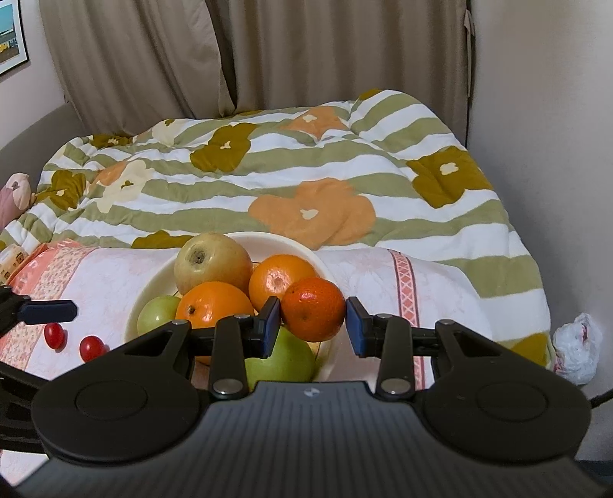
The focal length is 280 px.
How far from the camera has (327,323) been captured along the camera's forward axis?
13.1 centimetres

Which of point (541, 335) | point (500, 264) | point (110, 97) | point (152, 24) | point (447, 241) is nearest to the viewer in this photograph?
point (541, 335)

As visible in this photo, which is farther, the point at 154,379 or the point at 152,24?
the point at 152,24

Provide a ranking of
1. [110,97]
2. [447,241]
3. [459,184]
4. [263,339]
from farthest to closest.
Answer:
[110,97]
[459,184]
[447,241]
[263,339]

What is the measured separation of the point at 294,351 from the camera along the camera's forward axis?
173 mm

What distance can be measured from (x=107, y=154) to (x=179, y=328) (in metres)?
1.455

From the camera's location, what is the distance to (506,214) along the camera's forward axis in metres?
0.482

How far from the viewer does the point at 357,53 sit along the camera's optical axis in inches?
40.02

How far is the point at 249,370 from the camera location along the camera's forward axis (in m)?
0.170

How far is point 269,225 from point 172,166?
1.720 ft

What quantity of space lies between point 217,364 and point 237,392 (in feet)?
0.045

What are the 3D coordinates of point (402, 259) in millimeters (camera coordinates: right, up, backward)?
(98, -25, -293)

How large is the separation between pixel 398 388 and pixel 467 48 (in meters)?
1.279

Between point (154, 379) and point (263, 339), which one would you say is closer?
point (154, 379)

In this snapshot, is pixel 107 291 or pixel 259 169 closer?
pixel 107 291

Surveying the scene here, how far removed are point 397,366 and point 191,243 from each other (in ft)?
0.708

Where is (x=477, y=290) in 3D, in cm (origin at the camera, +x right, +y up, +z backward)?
(27.2, -8.9, -40.2)

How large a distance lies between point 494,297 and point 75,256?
0.688 meters

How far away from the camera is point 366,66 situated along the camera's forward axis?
3.455 ft

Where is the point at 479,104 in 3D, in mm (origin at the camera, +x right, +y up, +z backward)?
(698, 543, -940)

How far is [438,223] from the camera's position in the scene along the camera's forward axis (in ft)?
1.787

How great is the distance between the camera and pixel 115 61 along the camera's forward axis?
3.369 ft

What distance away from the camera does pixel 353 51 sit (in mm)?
1012
